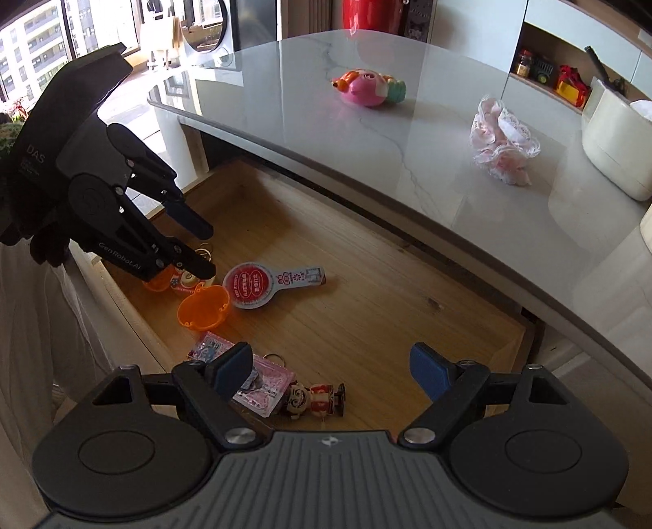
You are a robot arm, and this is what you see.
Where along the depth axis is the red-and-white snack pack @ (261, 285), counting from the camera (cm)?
34.5 cm.
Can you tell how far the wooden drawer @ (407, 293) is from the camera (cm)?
34.1 cm.
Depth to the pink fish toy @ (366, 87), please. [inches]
9.6 in.
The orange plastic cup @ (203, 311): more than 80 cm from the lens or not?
No.
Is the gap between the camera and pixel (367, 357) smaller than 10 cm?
No.
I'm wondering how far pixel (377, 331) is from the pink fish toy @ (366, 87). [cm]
25.2 cm.
